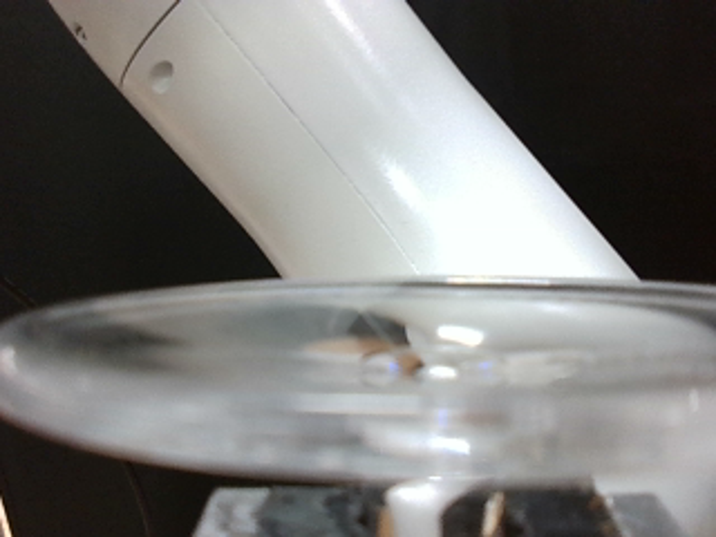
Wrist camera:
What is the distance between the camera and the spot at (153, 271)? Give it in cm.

around 59.4 cm

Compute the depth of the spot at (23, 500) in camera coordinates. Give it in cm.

around 66.4 cm

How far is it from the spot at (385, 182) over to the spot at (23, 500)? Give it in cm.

around 56.9 cm

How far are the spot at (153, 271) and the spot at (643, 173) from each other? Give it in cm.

around 44.9 cm

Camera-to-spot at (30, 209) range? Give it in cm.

around 59.4 cm

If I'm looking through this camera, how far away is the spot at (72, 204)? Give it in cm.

around 58.9 cm

